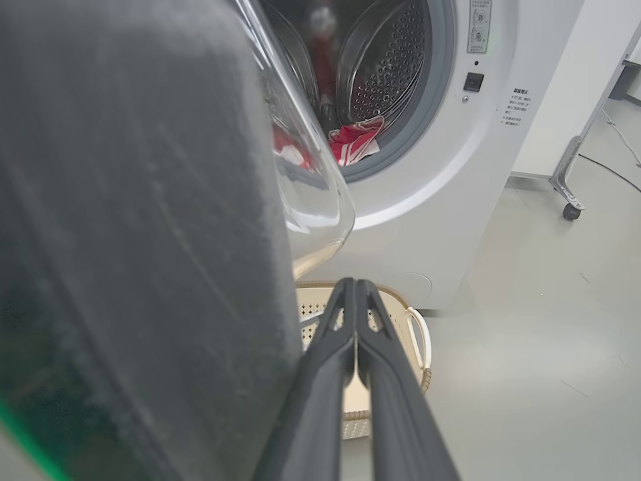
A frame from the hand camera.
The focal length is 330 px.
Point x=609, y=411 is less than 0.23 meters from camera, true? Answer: No
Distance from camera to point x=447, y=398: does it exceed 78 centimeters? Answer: No
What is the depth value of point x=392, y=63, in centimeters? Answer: Maybe 66.4 centimeters.
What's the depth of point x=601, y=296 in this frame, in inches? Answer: 29.4 inches, roughly.
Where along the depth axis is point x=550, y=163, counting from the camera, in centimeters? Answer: That's 106.4 centimeters.
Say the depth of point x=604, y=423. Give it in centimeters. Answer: Approximately 50.2 centimeters.
